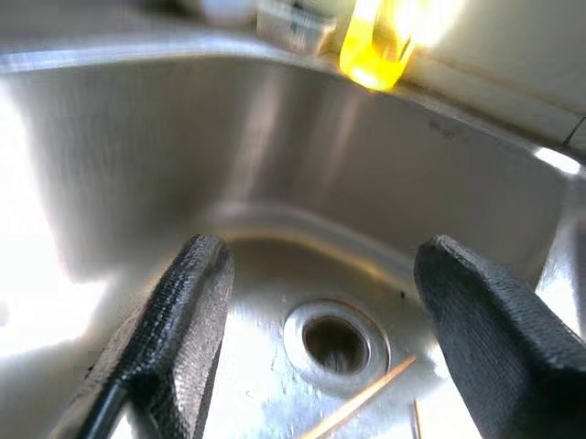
how wide the drain is?
[A] 15.6 cm
[B] 6.1 cm
[C] 9.8 cm
[D] 25.0 cm
-> C
What's the distance from my viewpoint to the drain?
[A] 36.5 cm
[B] 20.7 cm
-> A
Guess how far the loose chopstick is from the lens.
[A] 15.1 cm
[B] 32.2 cm
-> B
